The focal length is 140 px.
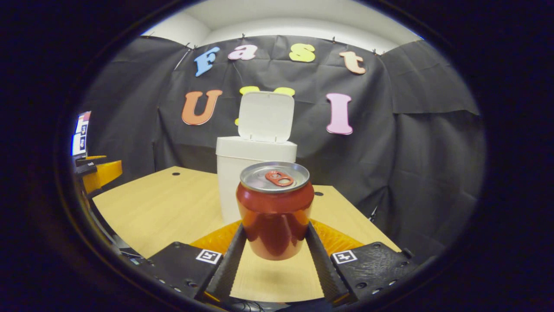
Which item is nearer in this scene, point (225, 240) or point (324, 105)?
point (225, 240)

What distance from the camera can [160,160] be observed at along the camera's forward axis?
820 millimetres

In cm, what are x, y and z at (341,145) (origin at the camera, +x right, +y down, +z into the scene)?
(38.6, -9.9, 77.7)

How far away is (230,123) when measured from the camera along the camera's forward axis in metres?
0.81

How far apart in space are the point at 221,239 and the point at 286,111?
0.47 metres

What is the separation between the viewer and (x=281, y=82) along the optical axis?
76.6cm

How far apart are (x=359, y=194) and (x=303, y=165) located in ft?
1.52

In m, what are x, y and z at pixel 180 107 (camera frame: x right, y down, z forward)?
(-0.742, -0.452, 0.783)

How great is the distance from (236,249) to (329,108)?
0.87 m

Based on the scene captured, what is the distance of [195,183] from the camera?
2.126ft

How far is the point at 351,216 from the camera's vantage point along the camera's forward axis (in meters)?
0.47

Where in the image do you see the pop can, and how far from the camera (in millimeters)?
(275, 210), 84 millimeters

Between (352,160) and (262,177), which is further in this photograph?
(352,160)

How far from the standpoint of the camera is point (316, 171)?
2.733 ft

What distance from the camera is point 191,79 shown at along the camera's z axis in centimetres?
76.6

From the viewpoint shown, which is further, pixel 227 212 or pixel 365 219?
pixel 365 219

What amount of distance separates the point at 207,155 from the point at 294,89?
0.75 m

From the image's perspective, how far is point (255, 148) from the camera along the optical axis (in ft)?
1.00
